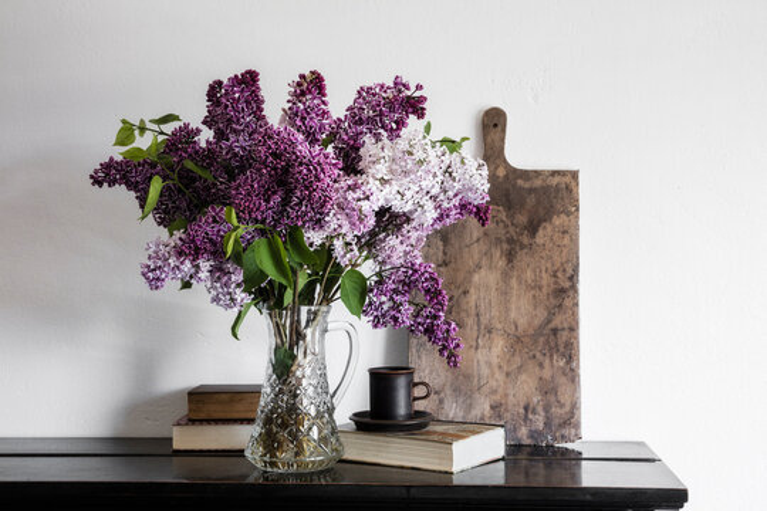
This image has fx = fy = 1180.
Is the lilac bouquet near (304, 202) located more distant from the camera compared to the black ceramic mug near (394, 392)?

No.

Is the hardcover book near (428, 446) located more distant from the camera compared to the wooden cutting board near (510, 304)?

No.

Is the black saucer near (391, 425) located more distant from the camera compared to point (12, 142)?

No.

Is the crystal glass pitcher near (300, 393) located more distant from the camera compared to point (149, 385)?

No.

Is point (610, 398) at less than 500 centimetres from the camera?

Yes.

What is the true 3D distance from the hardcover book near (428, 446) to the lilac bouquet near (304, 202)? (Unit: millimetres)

405 millimetres.

